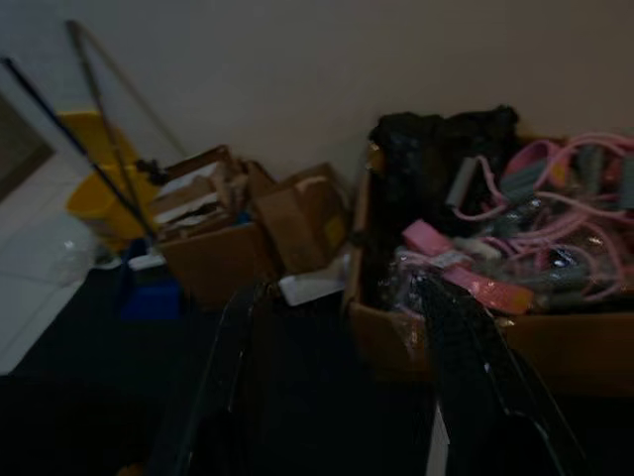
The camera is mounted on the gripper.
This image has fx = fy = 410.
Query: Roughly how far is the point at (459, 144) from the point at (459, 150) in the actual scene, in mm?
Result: ~14 millimeters
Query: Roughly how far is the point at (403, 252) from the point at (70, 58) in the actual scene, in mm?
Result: ~1010 millimeters
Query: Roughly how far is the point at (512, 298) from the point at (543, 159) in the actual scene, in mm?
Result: ~249 millimeters
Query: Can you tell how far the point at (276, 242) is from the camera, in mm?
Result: Approximately 1001 millimeters.
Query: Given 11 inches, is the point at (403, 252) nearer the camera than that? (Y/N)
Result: N.
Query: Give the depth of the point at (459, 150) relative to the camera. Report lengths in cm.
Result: 79.1 centimeters or so.
